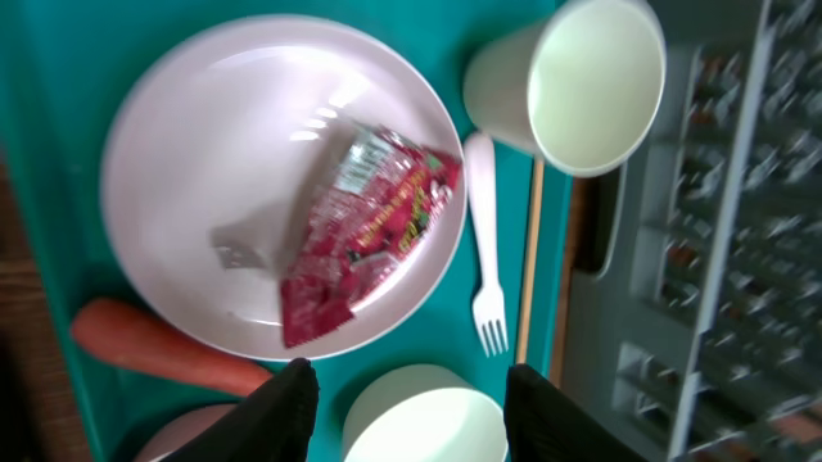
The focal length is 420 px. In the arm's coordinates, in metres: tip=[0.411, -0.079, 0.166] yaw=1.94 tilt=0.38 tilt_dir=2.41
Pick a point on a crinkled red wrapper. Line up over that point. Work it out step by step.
Crinkled red wrapper: pixel (378, 209)
Where the gripper would land: (323, 225)
Error right in the image: about 0.028 m
Error up in the image: about 0.008 m
Image right, in the arm's axes = (cos(yaw), sin(yaw)) = (cos(1.94), sin(1.94)) = (-0.361, 0.933)
Image up, in the arm's axes = (-sin(yaw), cos(yaw)) = (-0.933, -0.361)
Move = error right * image right + error up * image up = 0.028 * (-0.361, 0.933) + 0.008 * (-0.933, -0.361) = (-0.018, 0.023) m
Target = tip + move = (0.411, -0.079) + (-0.018, 0.023) = (0.393, -0.056) m
Distance to move = sqrt((-0.018)^2 + 0.023^2) = 0.029 m
Lined up already (within 0.02 m)? 0.029 >= 0.02, so no
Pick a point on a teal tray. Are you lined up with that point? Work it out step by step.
Teal tray: pixel (81, 45)
Where the gripper would land: (323, 225)
Error right in the image: about -0.102 m
Error up in the image: about 0.087 m
Image right, in the arm's axes = (cos(yaw), sin(yaw)) = (cos(1.94), sin(1.94)) = (-0.361, 0.933)
Image up, in the arm's axes = (-sin(yaw), cos(yaw)) = (-0.933, -0.361)
Move = error right * image right + error up * image up = -0.102 * (-0.361, 0.933) + 0.087 * (-0.933, -0.361) = (-0.044, -0.127) m
Target = tip + move = (0.411, -0.079) + (-0.044, -0.127) = (0.367, -0.206) m
Distance to move = sqrt((-0.044)^2 + (-0.127)^2) = 0.134 m
Lined up (within 0.02 m)? 0.134 >= 0.02, so no
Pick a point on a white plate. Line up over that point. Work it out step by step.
White plate: pixel (229, 123)
Where the gripper would land: (323, 225)
Error right in the image: about -0.042 m
Error up in the image: about 0.052 m
Image right, in the arm's axes = (cos(yaw), sin(yaw)) = (cos(1.94), sin(1.94)) = (-0.361, 0.933)
Image up, in the arm's axes = (-sin(yaw), cos(yaw)) = (-0.933, -0.361)
Move = error right * image right + error up * image up = -0.042 * (-0.361, 0.933) + 0.052 * (-0.933, -0.361) = (-0.033, -0.058) m
Target = tip + move = (0.411, -0.079) + (-0.033, -0.058) = (0.378, -0.137) m
Distance to move = sqrt((-0.033)^2 + (-0.058)^2) = 0.067 m
Lined up already (within 0.02 m)? 0.067 >= 0.02, so no
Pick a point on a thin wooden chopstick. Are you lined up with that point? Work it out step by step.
Thin wooden chopstick: pixel (534, 212)
Where the gripper would land: (323, 225)
Error right in the image: about 0.150 m
Error up in the image: about -0.010 m, ignoring height (the point only appears above the landing spot because of the viewpoint)
Image right, in the arm's axes = (cos(yaw), sin(yaw)) = (cos(1.94), sin(1.94)) = (-0.361, 0.933)
Image up, in the arm's axes = (-sin(yaw), cos(yaw)) = (-0.933, -0.361)
Move = error right * image right + error up * image up = 0.150 * (-0.361, 0.933) + (-0.010) * (-0.933, -0.361) = (-0.045, 0.144) m
Target = tip + move = (0.411, -0.079) + (-0.045, 0.144) = (0.366, 0.065) m
Distance to move = sqrt((-0.045)^2 + 0.144^2) = 0.151 m
Lined up (within 0.02 m)? 0.151 >= 0.02, so no
